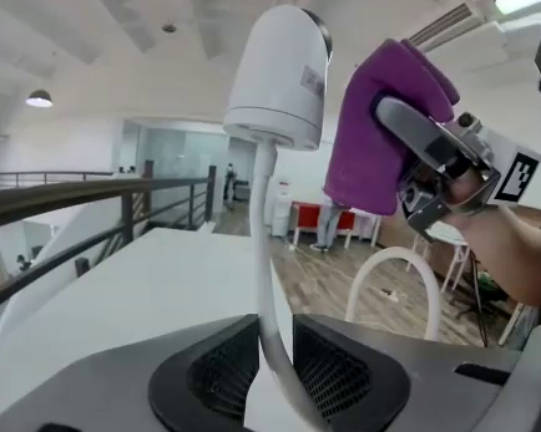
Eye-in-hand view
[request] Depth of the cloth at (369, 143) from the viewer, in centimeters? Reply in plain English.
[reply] In camera coordinates, the cloth at (369, 143) has a depth of 14.3 centimeters.
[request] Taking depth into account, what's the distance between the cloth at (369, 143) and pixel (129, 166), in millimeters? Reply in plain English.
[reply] The distance of the cloth at (369, 143) from pixel (129, 166) is about 6346 millimeters.
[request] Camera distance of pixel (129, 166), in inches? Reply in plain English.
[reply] From the lens, pixel (129, 166) is about 185.2 inches away.
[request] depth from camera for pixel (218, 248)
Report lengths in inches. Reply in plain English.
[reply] Pixel (218, 248) appears at a camera distance of 33.0 inches.
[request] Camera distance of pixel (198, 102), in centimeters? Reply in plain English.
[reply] Looking through the camera, pixel (198, 102) is about 362.8 centimeters away.
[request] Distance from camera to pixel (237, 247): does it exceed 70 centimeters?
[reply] Yes.
